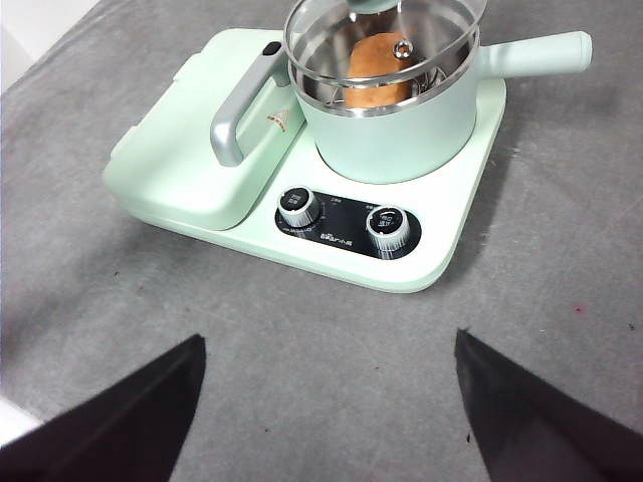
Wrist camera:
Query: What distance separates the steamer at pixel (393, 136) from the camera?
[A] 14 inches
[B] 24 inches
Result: A
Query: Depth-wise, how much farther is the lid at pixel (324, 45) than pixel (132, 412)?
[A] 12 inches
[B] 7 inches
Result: A
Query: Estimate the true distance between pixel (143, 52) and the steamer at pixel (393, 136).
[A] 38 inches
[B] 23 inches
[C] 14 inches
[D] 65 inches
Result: B
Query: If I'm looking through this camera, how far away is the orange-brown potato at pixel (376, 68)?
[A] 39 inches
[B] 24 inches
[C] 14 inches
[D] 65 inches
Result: C
